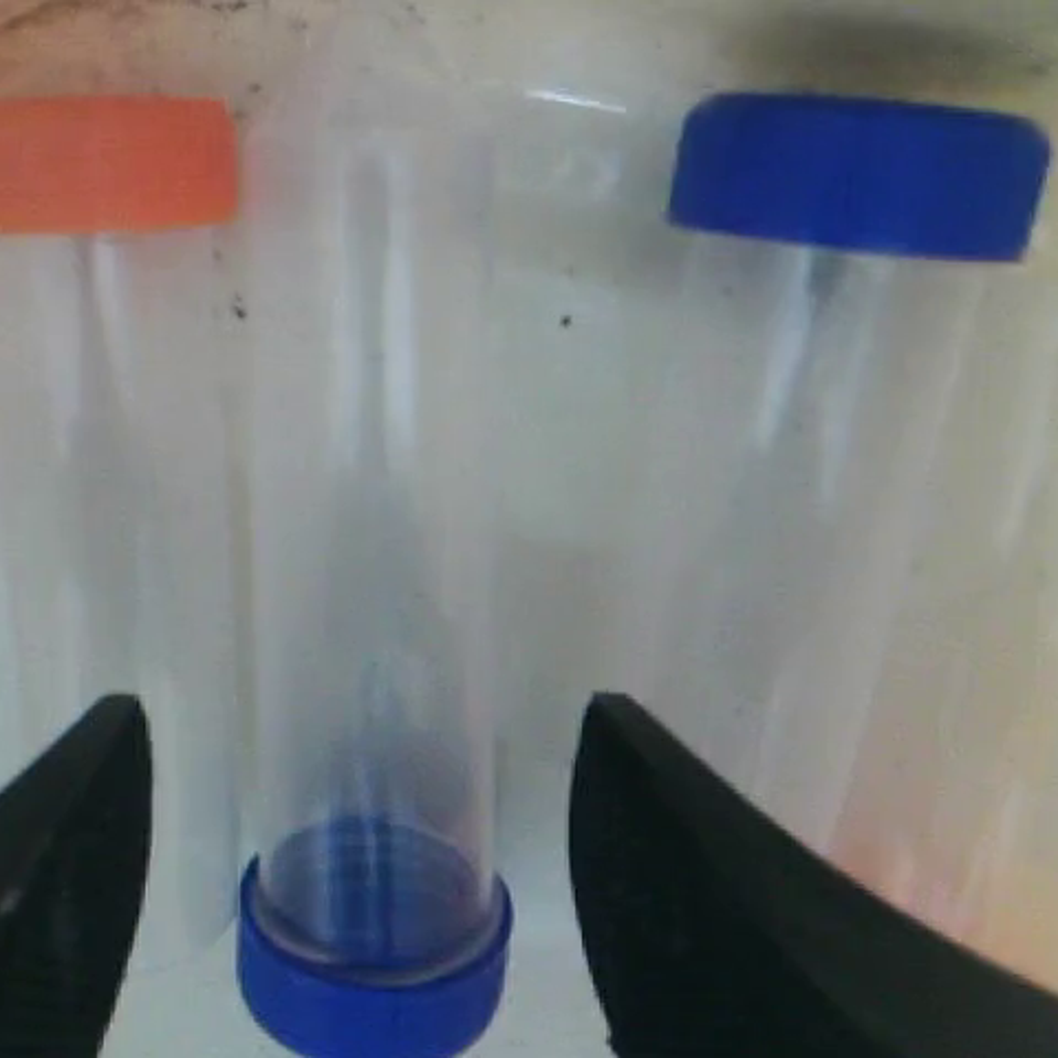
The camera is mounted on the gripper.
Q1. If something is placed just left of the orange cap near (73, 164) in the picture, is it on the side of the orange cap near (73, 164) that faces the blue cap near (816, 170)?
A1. No.

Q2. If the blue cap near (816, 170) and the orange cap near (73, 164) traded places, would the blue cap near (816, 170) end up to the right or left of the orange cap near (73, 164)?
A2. Left.

